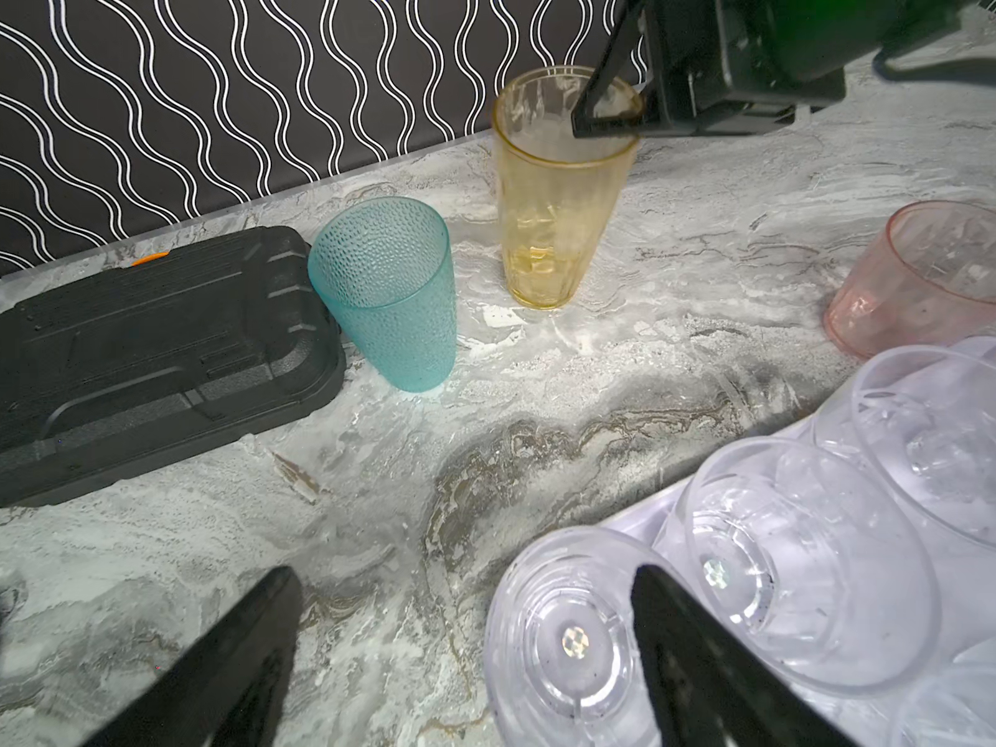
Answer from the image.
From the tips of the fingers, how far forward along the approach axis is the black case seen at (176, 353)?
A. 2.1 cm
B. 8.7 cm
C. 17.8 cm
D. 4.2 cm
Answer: C. 17.8 cm
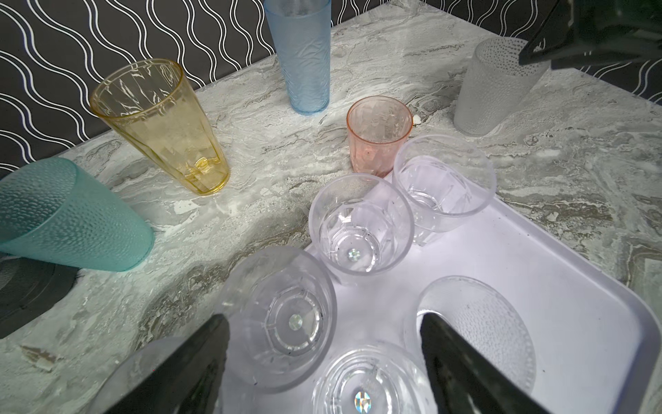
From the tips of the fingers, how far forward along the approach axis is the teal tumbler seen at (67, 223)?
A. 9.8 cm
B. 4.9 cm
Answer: A. 9.8 cm
